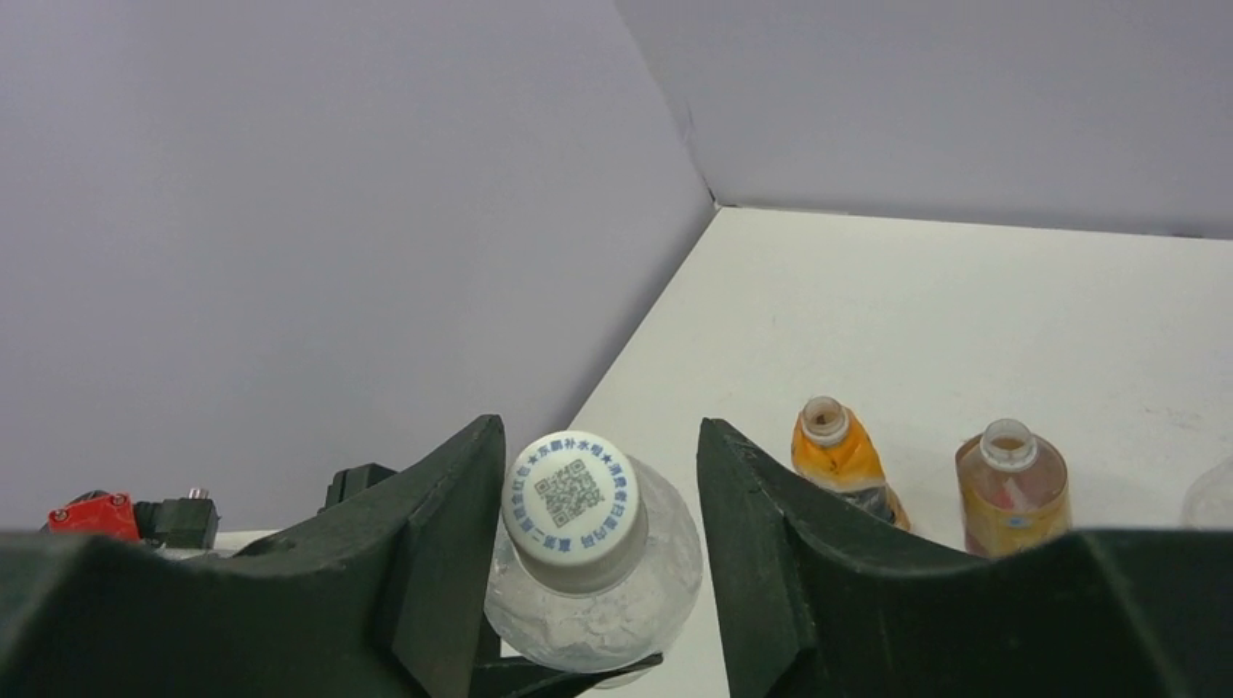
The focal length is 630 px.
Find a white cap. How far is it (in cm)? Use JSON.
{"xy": [572, 502], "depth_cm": 12.5}
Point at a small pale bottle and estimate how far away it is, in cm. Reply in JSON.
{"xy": [1008, 464], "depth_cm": 39.4}
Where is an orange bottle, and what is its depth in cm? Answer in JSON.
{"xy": [836, 461], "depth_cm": 43.4}
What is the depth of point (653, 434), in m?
0.767
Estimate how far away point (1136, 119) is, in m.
0.554
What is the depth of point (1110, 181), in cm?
61.0
